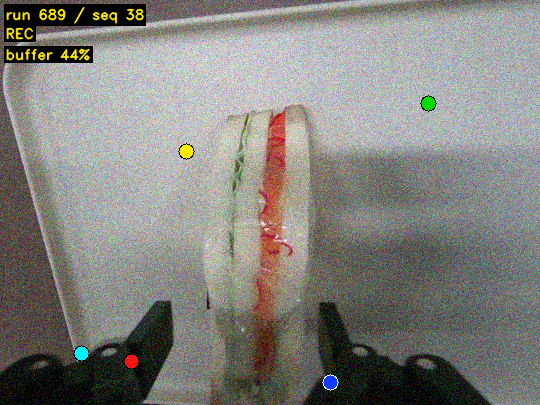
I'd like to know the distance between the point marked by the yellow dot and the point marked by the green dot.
~14.3cm.
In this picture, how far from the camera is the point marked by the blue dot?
~8.9cm.
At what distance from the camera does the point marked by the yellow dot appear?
~21.4cm.
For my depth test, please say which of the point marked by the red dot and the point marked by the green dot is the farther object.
The point marked by the green dot.
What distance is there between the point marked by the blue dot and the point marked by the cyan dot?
~25.0cm.
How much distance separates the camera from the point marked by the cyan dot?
~26.5cm.
